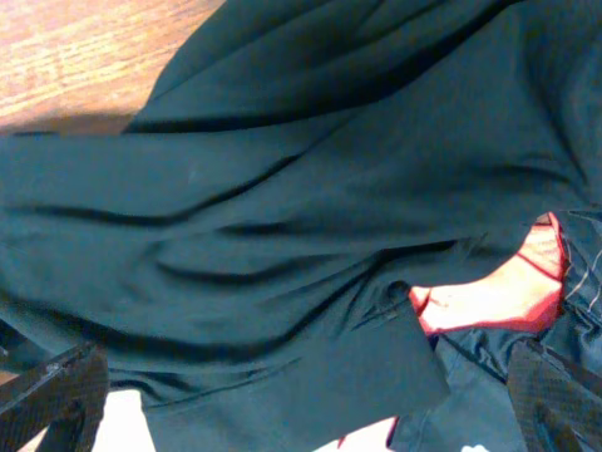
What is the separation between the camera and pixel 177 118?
29.4 cm

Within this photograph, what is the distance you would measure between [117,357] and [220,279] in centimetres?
9.1

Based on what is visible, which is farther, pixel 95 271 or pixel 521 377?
pixel 95 271

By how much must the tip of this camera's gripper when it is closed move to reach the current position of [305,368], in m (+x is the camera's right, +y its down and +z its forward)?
(0.002, 0.065, 0.190)

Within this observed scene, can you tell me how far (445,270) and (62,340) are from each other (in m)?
0.274

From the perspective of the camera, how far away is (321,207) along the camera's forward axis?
0.940 feet

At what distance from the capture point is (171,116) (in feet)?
0.966

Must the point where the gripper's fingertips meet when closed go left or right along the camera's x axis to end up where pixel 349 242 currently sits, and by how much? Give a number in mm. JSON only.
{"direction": "right", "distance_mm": 32}

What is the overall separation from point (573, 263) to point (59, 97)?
38.0cm

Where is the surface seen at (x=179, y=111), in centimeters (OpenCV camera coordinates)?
(-8.7, -8.3, 29.4)

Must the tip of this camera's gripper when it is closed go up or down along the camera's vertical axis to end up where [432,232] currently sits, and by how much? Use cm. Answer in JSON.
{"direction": "up", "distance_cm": 3.0}

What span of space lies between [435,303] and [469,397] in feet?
0.218

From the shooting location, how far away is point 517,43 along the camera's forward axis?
0.858ft

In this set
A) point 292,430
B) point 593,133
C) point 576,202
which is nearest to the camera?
point 593,133

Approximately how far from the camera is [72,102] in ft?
0.977

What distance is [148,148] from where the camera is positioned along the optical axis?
292mm

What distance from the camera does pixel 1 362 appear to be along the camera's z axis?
269 millimetres

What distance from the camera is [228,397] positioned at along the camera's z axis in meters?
0.286

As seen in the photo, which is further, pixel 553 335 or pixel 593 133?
pixel 553 335

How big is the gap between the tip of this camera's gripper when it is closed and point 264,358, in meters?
0.200

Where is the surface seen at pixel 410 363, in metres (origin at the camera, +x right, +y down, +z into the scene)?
(0.075, 0.094, 0.277)

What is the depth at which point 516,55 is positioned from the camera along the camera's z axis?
10.33 inches

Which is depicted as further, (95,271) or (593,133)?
(95,271)

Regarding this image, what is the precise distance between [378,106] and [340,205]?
72mm

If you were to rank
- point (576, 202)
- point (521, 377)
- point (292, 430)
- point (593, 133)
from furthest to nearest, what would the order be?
point (292, 430) > point (576, 202) > point (593, 133) > point (521, 377)

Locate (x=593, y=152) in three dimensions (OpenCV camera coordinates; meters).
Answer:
(0.171, -0.043, 0.234)

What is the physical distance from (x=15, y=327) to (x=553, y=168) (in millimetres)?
389
